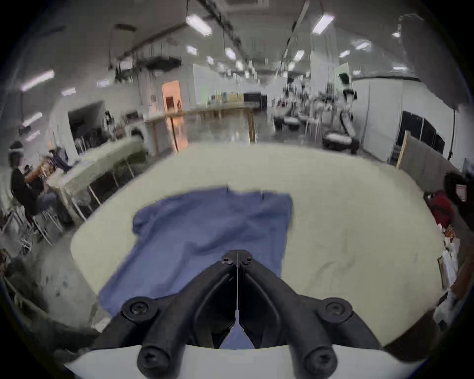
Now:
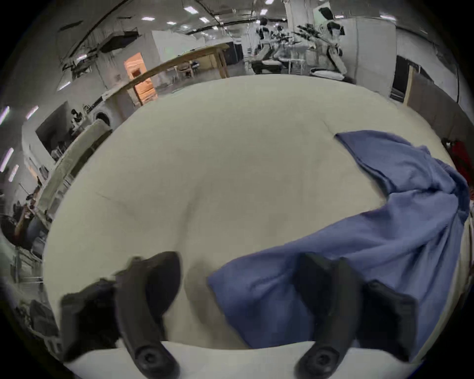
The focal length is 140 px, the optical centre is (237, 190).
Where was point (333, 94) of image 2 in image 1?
[331, 172]
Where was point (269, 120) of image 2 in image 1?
[289, 194]
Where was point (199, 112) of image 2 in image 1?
[248, 178]
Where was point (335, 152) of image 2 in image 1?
[317, 215]
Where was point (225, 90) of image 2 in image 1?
[261, 160]
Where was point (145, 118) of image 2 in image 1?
[200, 163]
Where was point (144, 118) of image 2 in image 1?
[199, 162]
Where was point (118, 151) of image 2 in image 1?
[185, 185]
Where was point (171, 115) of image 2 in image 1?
[227, 172]
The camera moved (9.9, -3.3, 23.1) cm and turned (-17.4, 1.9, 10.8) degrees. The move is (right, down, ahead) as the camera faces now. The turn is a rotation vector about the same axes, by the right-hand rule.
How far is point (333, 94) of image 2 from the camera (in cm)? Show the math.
In image 1: (331, 172)
Lens distortion: too large to triangulate
Depth by eye ≈ 31.9 cm
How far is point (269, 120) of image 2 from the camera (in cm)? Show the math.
In image 1: (289, 194)
Lens distortion: too large to triangulate
Depth by eye ≈ 23.1 cm
